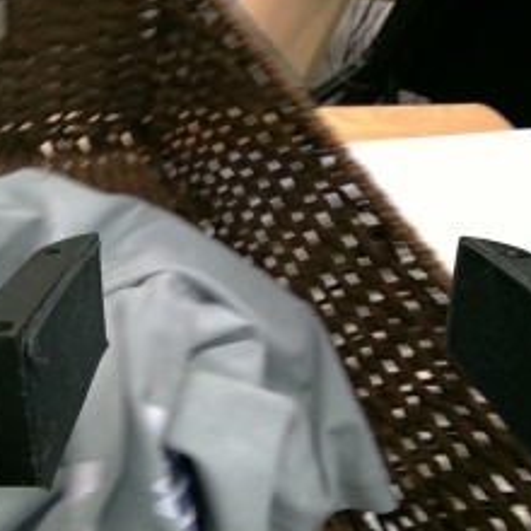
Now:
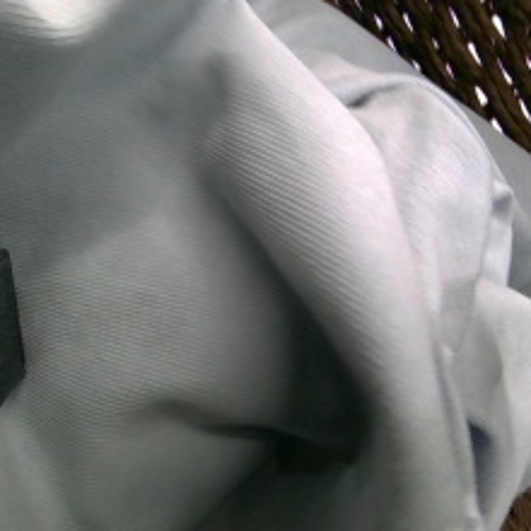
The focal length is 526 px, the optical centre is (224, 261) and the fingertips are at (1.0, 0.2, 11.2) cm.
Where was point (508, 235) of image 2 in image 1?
[259, 350]
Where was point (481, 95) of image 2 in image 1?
[270, 262]
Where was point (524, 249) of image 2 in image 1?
[280, 358]
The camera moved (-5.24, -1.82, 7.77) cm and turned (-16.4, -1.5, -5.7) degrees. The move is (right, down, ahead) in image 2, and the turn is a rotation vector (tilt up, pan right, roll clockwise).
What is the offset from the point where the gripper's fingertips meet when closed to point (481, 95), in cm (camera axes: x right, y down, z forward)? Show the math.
In image 1: (270, 262)
Lens distortion: small
Corrected for the turn = (270, 262) rotated by (16.4, 1.5, 5.7) degrees = (294, 113)
Shift in x = 294 − 481 = -187 px
Pixels from centre = 294 − 224 = 70 px
Depth = (focal length × move right − pixels from centre × move ahead) ÷ shift = (526 × (-5.24) − 70 × 7.77) ÷ (-187) = (-2756.24 − 543.9) ÷ (-187) = -3300.14 ÷ (-187) = 17.6 cm
Right of the camera = (x − centre x) × depth ÷ focal length = (481 − 224) × 17.6 ÷ 526 = 8.6 cm
Down from the camera = (y − centre y) × depth ÷ focal length = (95 − 261) × 17.6 ÷ 526 = -5.6 cm
From the fingertips = (right, down, depth) − fingertips = (8.6, -5.6, 17.6) − (1.0, 0.2, 11.2) = (7.6, -5.8, 6.4) cm
Between the fingers? no
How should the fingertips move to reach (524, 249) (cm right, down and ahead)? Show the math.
In image 1: (280, 358)
Lens distortion: small
Corrected for the turn = (280, 358) rotated by (16.4, 1.5, 5.7) degrees = (291, 212)
Shift in x = 291 − 524 = -233 px
Pixels from centre = 291 − 224 = 67 px
Depth = (focal length × move right − pixels from centre × move ahead) ÷ shift = (526 × (-5.24) − 67 × 7.77) ÷ (-233) = (-2756.24 − 520.59) ÷ (-233) = -3276.83 ÷ (-233) = 14.1 cm
Right of the camera = (x − centre x) × depth ÷ focal length = (524 − 224) × 14.1 ÷ 526 = 8.0 cm
Down from the camera = (y − centre y) × depth ÷ focal length = (249 − 261) × 14.1 ÷ 526 = -0.3 cm
From the fingertips = (right, down, depth) − fingertips = (8.0, -0.3, 14.1) − (1.0, 0.2, 11.2) = (7.0, -0.5, 2.9) cm
Between the fingers? no
